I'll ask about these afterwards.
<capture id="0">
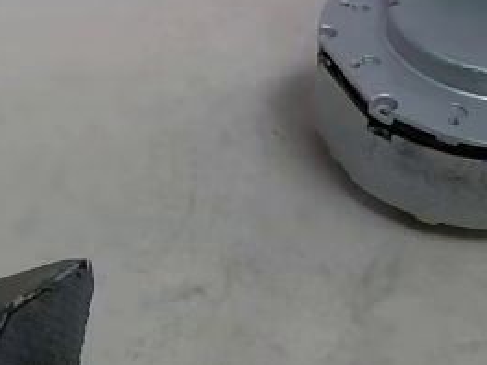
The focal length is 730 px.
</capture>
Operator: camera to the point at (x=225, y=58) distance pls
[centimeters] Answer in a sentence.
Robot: It's 25.1 centimetres away.
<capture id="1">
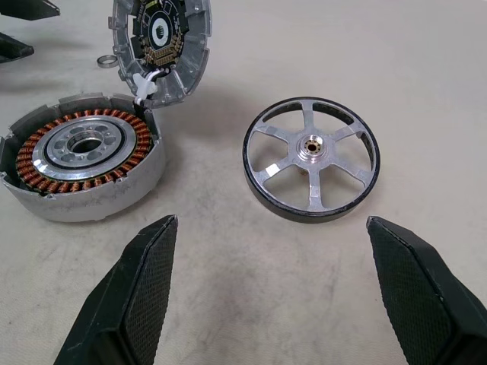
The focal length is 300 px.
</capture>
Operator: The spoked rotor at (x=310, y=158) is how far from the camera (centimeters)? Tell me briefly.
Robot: About 17.9 centimetres from the camera.
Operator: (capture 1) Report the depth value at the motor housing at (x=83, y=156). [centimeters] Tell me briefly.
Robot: 16.9 centimetres or so.
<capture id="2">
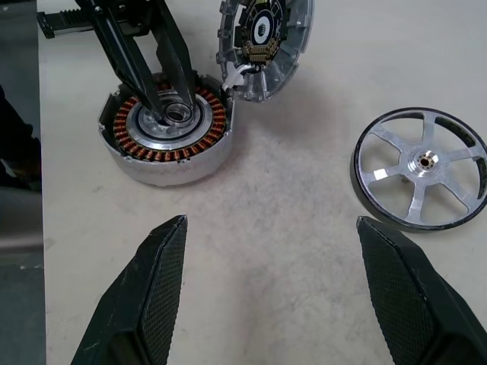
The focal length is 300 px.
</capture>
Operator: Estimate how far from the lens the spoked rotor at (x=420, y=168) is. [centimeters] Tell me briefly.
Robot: Maybe 17.9 centimetres.
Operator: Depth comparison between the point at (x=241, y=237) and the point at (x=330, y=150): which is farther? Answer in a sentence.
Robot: It would be the point at (x=330, y=150).
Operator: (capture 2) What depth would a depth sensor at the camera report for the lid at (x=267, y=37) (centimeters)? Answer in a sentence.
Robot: The lid at (x=267, y=37) sits about 17.5 centimetres away.
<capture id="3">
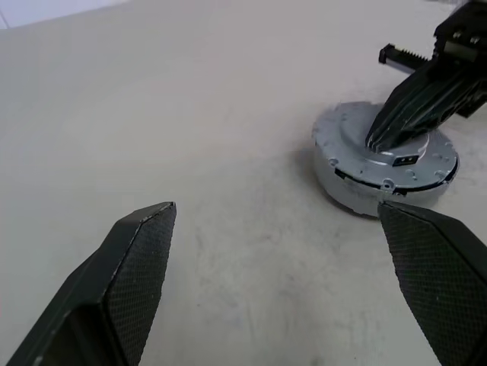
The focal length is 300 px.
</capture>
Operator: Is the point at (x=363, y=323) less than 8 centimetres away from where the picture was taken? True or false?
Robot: False
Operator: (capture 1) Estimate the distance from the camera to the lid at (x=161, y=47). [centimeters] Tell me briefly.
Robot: Maybe 17.8 centimetres.
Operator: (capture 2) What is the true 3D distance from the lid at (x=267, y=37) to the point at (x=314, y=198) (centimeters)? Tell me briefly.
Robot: Estimated: 10.1 centimetres.
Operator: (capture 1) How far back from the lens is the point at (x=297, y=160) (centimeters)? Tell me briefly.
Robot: Roughly 18.1 centimetres from the viewpoint.
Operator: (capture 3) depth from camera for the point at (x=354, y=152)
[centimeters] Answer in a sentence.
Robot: It's 18.6 centimetres away.
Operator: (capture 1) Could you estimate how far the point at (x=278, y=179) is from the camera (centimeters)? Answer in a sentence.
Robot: That's 18.4 centimetres.
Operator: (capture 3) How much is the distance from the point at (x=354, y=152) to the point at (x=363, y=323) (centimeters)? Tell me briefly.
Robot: Somewhere around 9.8 centimetres.
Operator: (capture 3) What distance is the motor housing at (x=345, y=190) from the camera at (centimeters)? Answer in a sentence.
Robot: It's 18.5 centimetres away.
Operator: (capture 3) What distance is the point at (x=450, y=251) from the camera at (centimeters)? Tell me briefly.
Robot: 6.7 centimetres from the camera.
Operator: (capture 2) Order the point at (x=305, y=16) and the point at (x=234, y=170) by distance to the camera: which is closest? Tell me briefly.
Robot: the point at (x=305, y=16)
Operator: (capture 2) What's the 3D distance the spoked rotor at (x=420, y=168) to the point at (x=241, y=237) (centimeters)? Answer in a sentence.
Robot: It's about 11.5 centimetres.
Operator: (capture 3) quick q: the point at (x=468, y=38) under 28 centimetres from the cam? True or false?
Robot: True
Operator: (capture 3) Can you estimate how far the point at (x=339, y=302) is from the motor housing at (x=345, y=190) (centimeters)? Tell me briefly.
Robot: Roughly 6.6 centimetres in a straight line.
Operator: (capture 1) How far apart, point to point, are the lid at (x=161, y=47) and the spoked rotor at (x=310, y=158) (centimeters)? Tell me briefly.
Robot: 11.1 centimetres
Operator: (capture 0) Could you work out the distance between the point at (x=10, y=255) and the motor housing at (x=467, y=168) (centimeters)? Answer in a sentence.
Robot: They're about 11.7 centimetres apart.
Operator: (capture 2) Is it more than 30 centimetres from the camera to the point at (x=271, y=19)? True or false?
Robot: False
